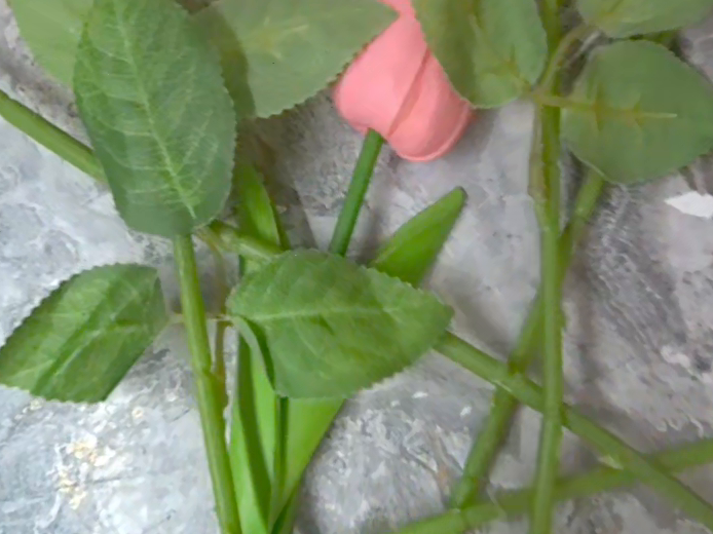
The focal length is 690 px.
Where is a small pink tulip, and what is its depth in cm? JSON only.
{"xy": [399, 98], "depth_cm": 16.3}
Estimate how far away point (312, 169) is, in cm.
19.5
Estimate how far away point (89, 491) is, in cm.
18.3
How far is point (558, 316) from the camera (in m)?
0.170
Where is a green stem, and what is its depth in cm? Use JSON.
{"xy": [180, 248], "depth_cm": 16.7}
